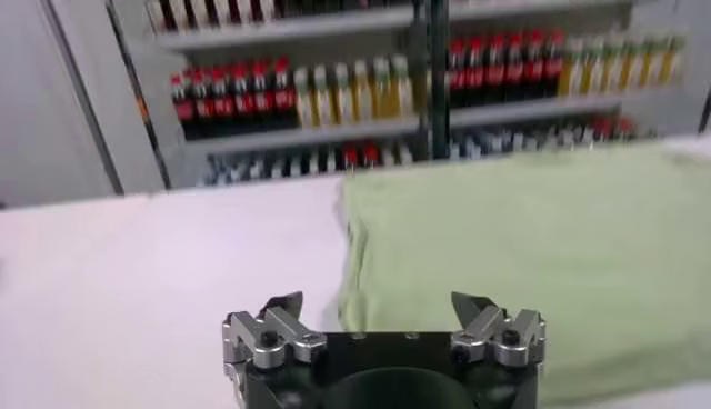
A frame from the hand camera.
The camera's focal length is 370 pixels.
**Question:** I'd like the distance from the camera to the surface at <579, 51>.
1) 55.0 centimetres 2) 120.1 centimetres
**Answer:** 2

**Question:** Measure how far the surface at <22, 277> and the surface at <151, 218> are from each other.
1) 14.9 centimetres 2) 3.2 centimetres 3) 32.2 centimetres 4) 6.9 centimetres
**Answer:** 1

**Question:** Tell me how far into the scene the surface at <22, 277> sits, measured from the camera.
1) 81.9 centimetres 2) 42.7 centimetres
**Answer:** 2

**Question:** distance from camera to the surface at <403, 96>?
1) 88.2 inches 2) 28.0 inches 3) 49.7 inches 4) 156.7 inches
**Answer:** 3

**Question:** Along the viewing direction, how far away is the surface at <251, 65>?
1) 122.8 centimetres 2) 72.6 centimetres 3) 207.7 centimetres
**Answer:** 1

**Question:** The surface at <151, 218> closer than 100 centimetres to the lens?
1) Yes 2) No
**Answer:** 1

